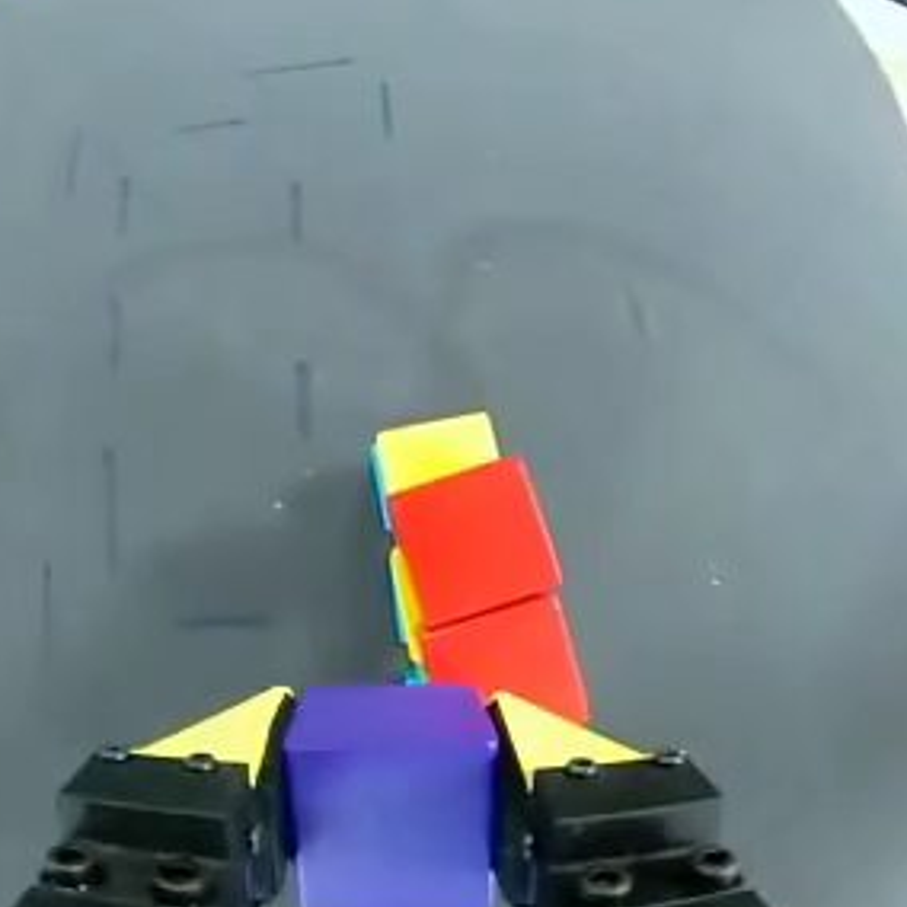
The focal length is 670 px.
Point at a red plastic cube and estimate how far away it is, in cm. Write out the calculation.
Pixel: (467, 528)
Opposite edges: (408, 564), (541, 520)
Span in pixels = √((541 − 408)² + (564 − 520)²) = 140 px
Actual span ≈ 3.0 cm
Distance = focal length × actual span ÷ span in pixels = 670 × 3.0 ÷ 140 = 14.4 cm
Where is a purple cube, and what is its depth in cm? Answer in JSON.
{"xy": [391, 764], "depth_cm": 8.7}
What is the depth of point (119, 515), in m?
0.261
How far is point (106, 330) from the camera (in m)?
0.279
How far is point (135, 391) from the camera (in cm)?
27.2
